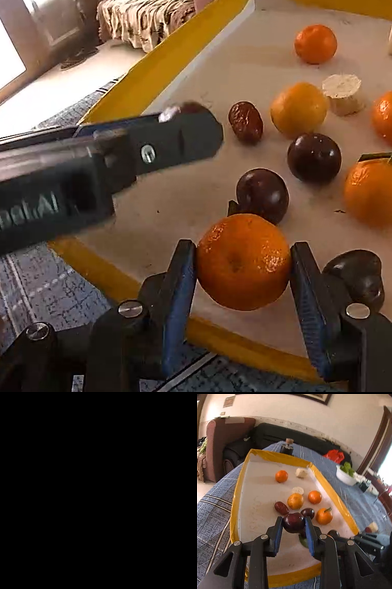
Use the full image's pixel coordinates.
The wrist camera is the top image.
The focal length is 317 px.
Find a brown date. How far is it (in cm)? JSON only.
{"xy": [245, 121], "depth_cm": 18.9}
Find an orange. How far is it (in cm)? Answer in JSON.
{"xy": [243, 261], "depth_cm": 10.4}
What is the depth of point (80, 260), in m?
0.118
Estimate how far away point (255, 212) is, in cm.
14.5
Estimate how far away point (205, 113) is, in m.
0.128
